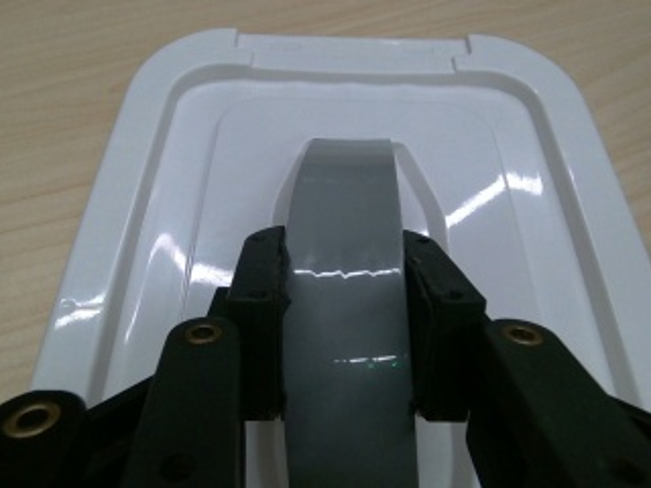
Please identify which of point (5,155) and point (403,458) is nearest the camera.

point (403,458)

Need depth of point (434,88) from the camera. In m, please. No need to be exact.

0.19 m

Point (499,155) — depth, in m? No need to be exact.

0.18 m

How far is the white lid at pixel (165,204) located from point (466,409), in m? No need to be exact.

0.12 m

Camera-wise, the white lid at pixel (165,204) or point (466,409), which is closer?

point (466,409)

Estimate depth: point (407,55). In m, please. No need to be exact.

0.19 m

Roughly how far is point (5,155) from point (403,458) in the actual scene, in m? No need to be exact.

0.19 m

